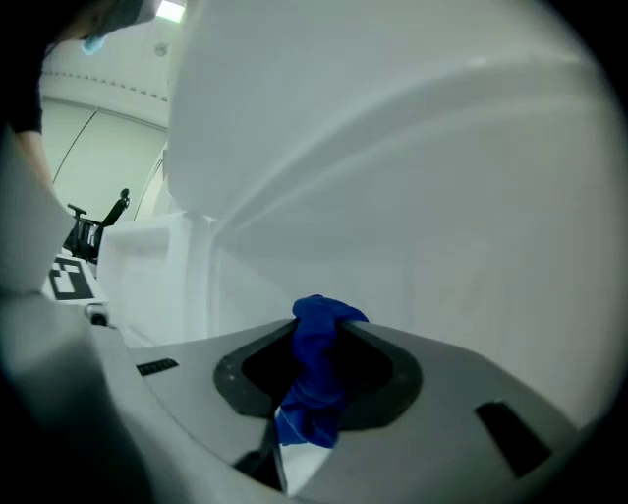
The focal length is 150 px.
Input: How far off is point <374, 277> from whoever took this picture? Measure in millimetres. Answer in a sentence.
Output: The depth of point <374, 277> is 160 millimetres.
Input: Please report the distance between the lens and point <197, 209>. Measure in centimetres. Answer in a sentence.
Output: In camera coordinates, point <197, 209> has a depth of 11.8 centimetres.
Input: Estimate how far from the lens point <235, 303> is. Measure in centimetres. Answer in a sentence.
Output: Looking through the camera, point <235, 303> is about 12.0 centimetres away.
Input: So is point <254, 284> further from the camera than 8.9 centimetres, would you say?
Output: yes
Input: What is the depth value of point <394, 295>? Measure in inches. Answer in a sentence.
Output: Point <394, 295> lies at roughly 5.9 inches from the camera.
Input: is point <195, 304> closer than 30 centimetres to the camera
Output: yes
